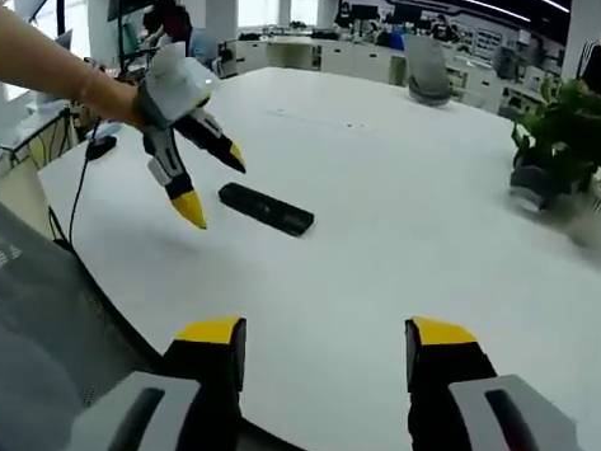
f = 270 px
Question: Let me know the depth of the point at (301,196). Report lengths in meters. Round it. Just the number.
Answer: 0.41

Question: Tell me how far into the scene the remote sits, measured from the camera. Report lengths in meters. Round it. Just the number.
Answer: 0.37

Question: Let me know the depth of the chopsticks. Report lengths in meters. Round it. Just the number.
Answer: Not found

